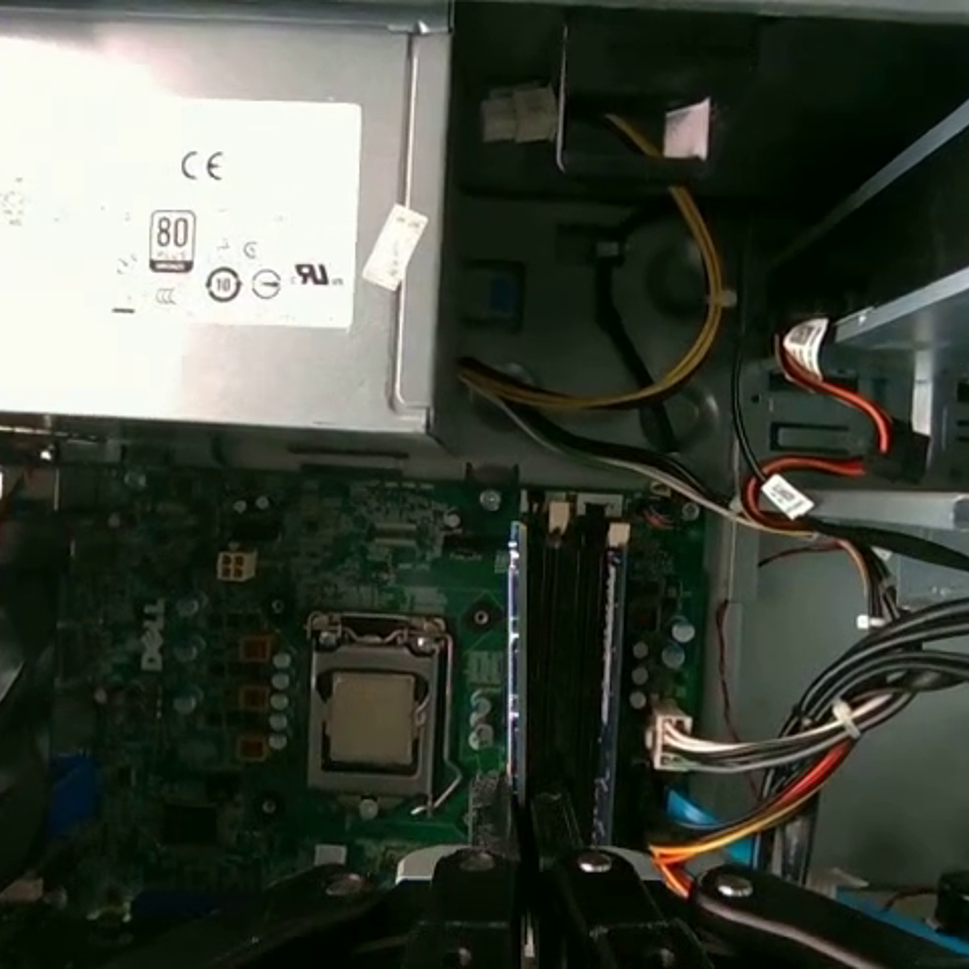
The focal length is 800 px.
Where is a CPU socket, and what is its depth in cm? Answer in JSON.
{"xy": [376, 665], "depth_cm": 29.0}
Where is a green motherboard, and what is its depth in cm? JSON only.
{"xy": [285, 640], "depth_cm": 29.4}
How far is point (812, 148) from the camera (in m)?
0.218
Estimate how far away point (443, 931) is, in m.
0.087
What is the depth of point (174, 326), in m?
0.152
